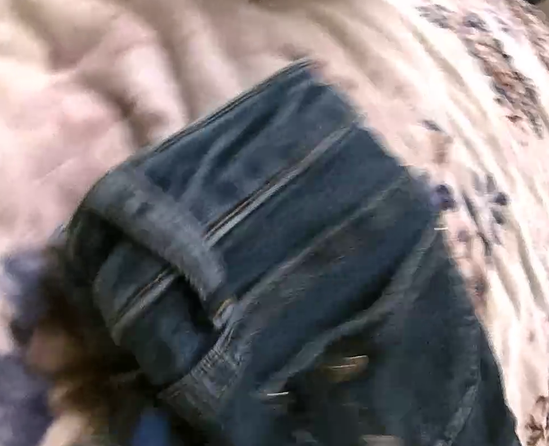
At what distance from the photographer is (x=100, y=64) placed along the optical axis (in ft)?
0.418

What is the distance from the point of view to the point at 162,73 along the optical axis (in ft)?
0.458

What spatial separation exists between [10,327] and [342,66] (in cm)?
22.0

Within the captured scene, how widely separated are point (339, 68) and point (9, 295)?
0.684 ft

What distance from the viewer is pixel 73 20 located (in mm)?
128

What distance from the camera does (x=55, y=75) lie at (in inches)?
4.57

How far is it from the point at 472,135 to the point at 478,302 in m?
0.156

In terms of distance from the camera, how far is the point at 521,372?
22.6cm

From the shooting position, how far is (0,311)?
0.083 meters

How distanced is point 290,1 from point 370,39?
0.070 m

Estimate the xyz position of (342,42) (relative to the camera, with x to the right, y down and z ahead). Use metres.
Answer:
(0.050, -0.127, 0.215)

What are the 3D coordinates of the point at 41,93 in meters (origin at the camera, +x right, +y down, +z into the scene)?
(-0.091, -0.057, 0.111)

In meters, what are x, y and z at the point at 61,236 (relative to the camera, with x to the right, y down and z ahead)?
(-0.071, 0.002, 0.100)

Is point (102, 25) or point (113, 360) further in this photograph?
point (102, 25)

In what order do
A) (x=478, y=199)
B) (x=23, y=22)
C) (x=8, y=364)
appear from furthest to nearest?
1. (x=478, y=199)
2. (x=23, y=22)
3. (x=8, y=364)

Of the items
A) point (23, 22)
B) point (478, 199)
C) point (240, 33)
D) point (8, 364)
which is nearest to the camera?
point (8, 364)

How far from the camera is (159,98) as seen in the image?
0.442 feet

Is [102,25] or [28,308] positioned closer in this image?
[28,308]

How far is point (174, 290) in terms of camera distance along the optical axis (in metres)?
0.087

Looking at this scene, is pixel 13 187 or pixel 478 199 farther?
pixel 478 199

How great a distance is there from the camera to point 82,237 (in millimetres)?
92

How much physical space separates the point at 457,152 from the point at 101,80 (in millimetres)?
248

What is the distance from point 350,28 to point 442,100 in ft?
0.332
